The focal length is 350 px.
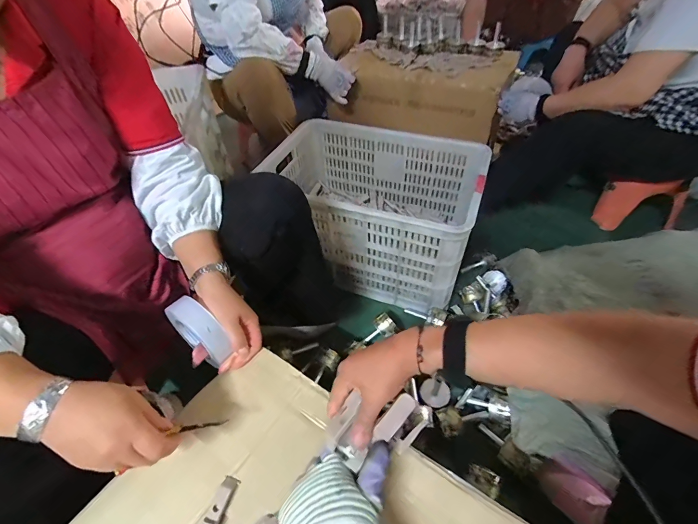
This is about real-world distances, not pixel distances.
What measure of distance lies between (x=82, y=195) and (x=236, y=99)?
0.668m

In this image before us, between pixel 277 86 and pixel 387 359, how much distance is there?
0.888 metres

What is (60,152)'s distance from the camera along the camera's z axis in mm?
464

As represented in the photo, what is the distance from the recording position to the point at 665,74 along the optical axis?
811mm

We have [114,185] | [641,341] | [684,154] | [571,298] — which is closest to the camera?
[641,341]

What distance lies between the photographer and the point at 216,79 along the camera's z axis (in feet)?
3.894

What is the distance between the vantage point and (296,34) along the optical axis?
1.202 m

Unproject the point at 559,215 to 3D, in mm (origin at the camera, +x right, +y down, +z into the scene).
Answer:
(749, -166, 1245)

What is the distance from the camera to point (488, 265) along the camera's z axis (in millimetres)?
960

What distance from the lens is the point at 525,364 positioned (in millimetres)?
304

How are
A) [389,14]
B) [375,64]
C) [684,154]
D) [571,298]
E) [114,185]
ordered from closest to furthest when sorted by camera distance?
[114,185] → [571,298] → [684,154] → [375,64] → [389,14]

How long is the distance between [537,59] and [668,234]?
1.384 metres

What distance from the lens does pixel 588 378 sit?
0.924ft

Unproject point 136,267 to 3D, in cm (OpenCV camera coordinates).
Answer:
(-34.5, 0.8, 56.8)

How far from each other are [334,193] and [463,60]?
61.6cm

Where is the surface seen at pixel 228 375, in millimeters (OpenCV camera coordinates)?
(-176, 166, 512)

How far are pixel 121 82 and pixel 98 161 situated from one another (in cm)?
12.2

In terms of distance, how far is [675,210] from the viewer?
1091 mm

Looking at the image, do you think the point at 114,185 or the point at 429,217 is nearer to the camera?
the point at 114,185

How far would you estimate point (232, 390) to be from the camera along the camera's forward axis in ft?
1.633

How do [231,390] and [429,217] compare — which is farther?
[429,217]

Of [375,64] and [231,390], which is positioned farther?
[375,64]

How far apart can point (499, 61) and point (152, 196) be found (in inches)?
44.23
